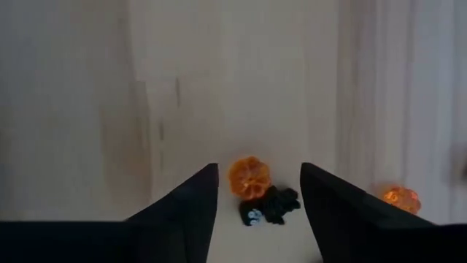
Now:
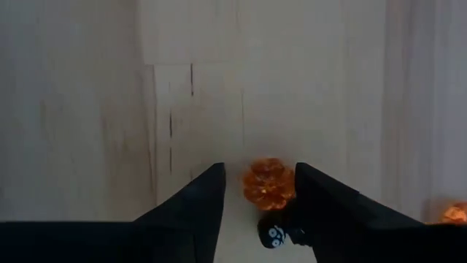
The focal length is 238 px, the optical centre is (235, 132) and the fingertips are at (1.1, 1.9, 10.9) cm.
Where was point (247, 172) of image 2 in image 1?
[229, 168]
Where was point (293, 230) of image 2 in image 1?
[268, 211]
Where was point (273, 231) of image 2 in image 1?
[252, 213]
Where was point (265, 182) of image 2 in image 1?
[246, 176]
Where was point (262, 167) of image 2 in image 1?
[242, 164]
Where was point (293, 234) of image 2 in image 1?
[268, 215]
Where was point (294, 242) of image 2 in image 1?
[268, 221]
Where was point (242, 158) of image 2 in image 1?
[224, 156]
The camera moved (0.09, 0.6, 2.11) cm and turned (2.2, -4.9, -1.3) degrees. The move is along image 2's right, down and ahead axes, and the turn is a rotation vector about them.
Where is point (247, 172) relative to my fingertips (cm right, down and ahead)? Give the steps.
Same point in image 1: (229, 168)
Lens distortion: small
Without the rotation = (229, 168) rotated by (-2.2, 4.9, 1.3) degrees = (248, 178)
Disparity in y = 178 - 172 = 6 px, too small to triangulate
Estimated depth ≈ 10.9 cm
Right of the camera = (x - centre x) * depth / focal length = (247 - 235) * 10.9 / 238 = 0.5 cm
Down from the camera = (y - centre y) * depth / focal length = (172 - 132) * 10.9 / 238 = 1.8 cm
From the fingertips = (right, down, depth) - fingertips = (0.5, 1.8, 10.9) - (1.1, 1.9, 10.9) = (-0.6, -0.1, 0.0) cm
Between the fingers? yes
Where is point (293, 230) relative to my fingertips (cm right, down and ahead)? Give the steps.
Same point in image 1: (268, 211)
Lens distortion: small
Without the rotation = (268, 211) rotated by (-2.2, 4.9, 1.3) degrees = (288, 224)
Disparity in y = 224 - 230 = -6 px, too small to triangulate
Estimated depth ≈ 10.4 cm
Right of the camera = (x - centre x) * depth / focal length = (293 - 235) * 10.4 / 238 = 2.5 cm
Down from the camera = (y - centre y) * depth / focal length = (230 - 132) * 10.4 / 238 = 4.3 cm
From the fingertips = (right, down, depth) - fingertips = (2.5, 4.3, 10.4) - (1.1, 1.9, 10.9) = (1.4, 2.4, -0.5) cm
Between the fingers? no
